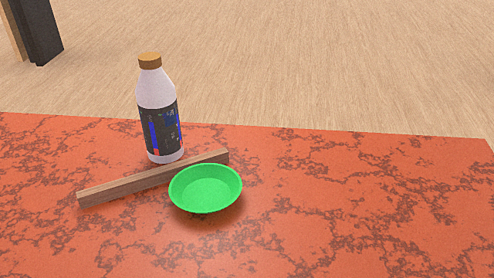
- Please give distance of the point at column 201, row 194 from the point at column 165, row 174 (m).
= 0.06
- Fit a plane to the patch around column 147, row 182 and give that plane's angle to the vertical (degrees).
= 0
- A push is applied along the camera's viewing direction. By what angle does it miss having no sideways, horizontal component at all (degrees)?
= 55
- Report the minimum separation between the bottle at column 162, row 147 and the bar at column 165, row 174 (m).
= 0.03
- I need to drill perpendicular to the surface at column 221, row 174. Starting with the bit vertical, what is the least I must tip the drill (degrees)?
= 48
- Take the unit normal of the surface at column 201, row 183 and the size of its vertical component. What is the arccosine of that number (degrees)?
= 1
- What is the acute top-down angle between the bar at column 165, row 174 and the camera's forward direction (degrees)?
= 64
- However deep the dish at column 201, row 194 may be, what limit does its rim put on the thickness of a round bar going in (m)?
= 0.09
